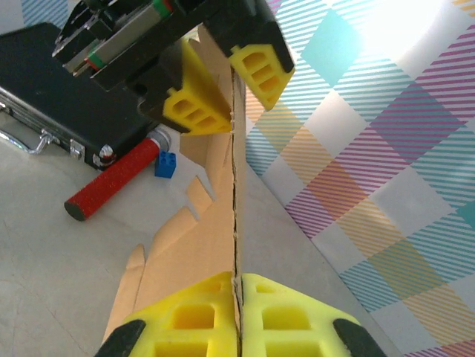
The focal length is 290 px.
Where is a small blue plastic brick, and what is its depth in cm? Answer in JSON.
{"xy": [165, 163], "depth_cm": 52.7}
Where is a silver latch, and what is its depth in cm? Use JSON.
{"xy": [76, 149], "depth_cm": 46.8}
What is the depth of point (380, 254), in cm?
51.8
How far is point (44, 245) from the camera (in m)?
0.402
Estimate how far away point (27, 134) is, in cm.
47.9
